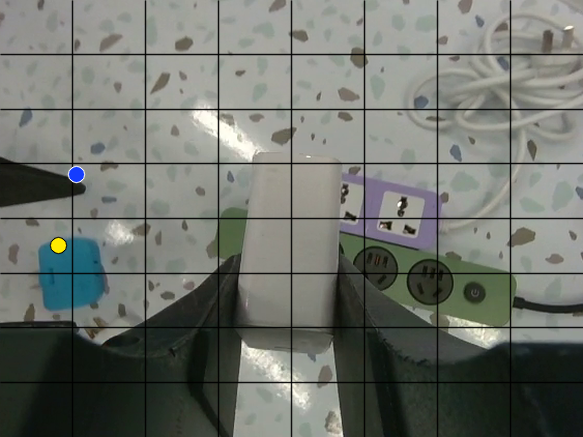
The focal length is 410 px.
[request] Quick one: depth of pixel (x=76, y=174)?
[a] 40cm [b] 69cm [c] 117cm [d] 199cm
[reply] a
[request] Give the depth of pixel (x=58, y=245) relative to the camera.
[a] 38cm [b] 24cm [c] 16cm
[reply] a
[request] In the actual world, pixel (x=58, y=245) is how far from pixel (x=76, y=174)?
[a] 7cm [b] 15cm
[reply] a
